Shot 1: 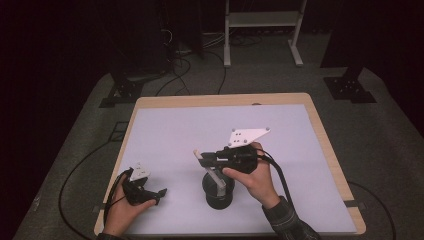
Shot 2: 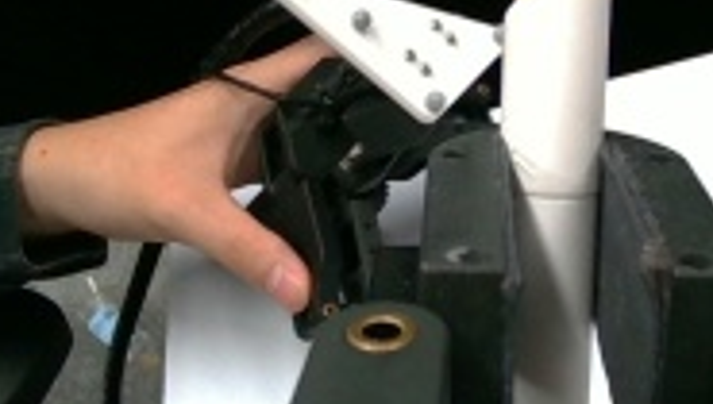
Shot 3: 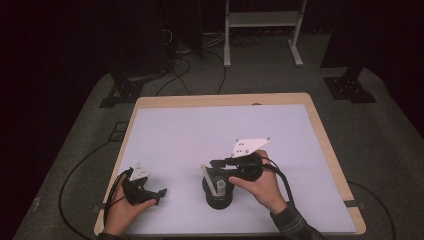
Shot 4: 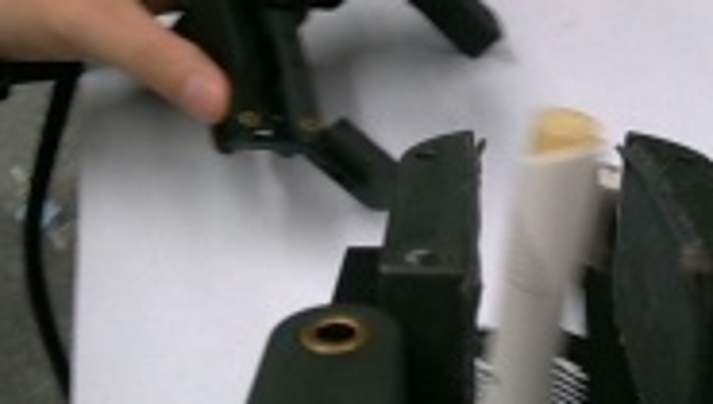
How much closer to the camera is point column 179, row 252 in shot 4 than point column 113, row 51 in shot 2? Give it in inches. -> 32.2 inches.
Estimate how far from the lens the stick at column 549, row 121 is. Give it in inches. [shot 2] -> About 3.7 inches.
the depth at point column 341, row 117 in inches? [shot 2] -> About 12.2 inches.
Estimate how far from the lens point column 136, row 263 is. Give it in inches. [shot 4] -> About 12.7 inches.
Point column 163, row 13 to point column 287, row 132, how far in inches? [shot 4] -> About 2.9 inches.
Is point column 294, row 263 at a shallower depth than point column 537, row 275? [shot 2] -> No.
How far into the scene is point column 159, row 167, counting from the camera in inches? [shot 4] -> About 14.1 inches.
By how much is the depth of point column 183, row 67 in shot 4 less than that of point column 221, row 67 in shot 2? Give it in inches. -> 2.7 inches.
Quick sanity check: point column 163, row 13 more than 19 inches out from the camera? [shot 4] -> No.
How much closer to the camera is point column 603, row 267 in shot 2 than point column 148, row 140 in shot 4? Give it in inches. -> 10.9 inches.
